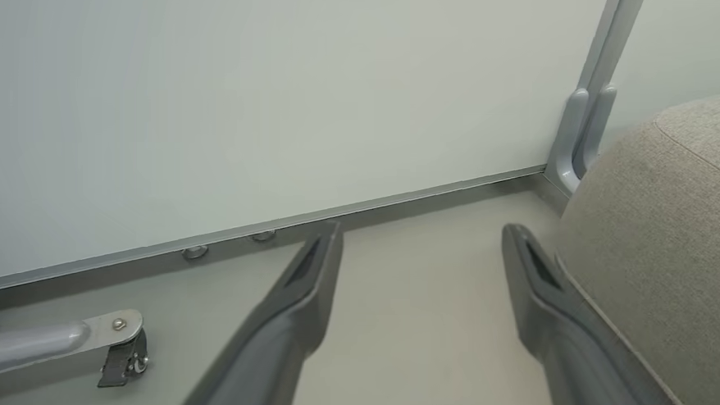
The camera is separated from the surface at [649, 177] by 376mm.
Seen from the camera, the surface at [116, 317] lies at a depth of 507mm.
The surface at [20, 192] is at a depth of 488mm.
Comparing the surface at [571, 309] and the surface at [178, 361], the more distant object is the surface at [178, 361].
The surface at [522, 5] sits 536mm from the camera.
Relative to the camera, the surface at [555, 29] sits at a depth of 577mm.
